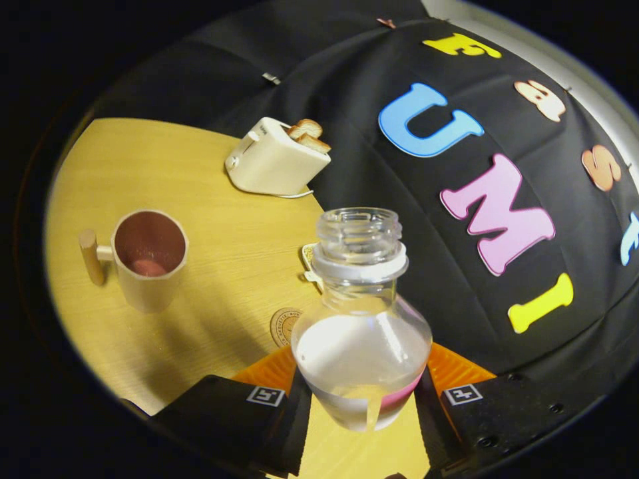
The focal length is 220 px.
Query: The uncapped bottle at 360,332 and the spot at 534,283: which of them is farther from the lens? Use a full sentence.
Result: Of the uncapped bottle at 360,332 and the spot at 534,283, the more distant from the viewpoint is the spot at 534,283.
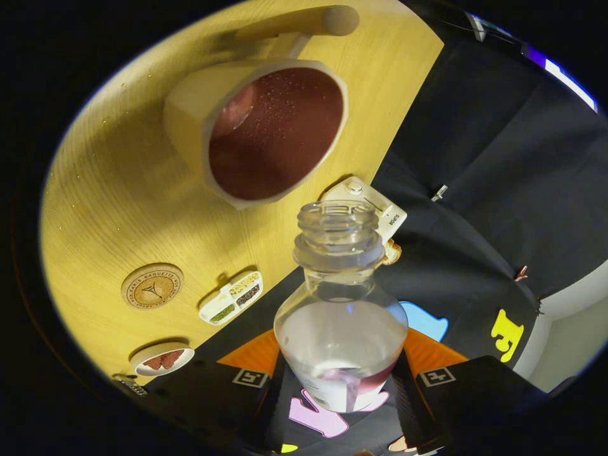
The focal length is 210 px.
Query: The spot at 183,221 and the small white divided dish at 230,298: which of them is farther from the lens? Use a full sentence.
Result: Of the spot at 183,221 and the small white divided dish at 230,298, the more distant from the viewpoint is the small white divided dish at 230,298.
